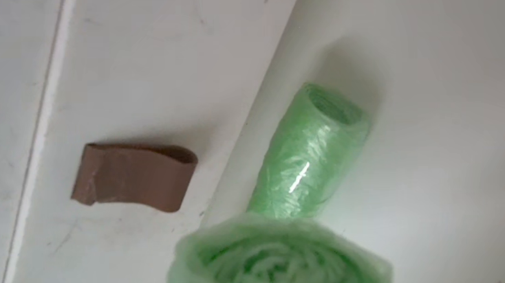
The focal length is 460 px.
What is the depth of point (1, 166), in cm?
12.6
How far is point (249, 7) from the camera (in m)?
0.148
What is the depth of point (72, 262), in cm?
16.6
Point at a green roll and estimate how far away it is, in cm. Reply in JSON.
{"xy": [319, 136], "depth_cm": 19.2}
